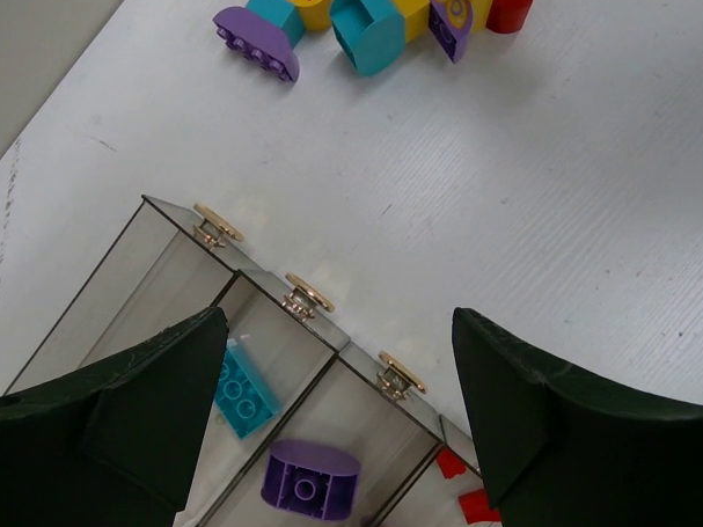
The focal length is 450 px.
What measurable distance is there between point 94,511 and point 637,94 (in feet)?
1.222

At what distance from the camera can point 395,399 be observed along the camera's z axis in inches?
10.43

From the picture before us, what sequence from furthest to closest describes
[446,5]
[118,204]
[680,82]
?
[118,204], [680,82], [446,5]

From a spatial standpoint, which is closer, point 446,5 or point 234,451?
point 446,5

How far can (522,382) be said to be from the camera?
8.6 cm

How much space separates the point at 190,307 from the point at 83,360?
99mm

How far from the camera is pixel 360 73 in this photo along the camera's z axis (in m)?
0.334

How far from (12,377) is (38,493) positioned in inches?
15.13

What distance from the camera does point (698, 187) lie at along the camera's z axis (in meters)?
0.304

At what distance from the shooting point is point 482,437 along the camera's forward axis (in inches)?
4.50

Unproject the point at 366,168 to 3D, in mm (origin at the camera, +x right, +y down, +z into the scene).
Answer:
(11, -70, 333)

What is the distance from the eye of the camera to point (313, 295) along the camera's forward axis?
0.289 meters

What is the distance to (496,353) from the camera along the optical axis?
10.2 centimetres

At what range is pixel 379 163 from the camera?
33.2 centimetres

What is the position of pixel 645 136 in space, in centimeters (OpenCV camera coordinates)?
(20.3, -8.8, 30.9)

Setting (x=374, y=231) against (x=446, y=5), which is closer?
(x=446, y=5)

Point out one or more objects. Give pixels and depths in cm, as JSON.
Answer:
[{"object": "purple brick", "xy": [310, 477], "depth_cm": 28.5}, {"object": "containers", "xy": [166, 262], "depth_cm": 35.0}, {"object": "cyan brick", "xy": [243, 388], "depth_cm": 31.5}]

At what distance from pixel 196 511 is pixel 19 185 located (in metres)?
0.297
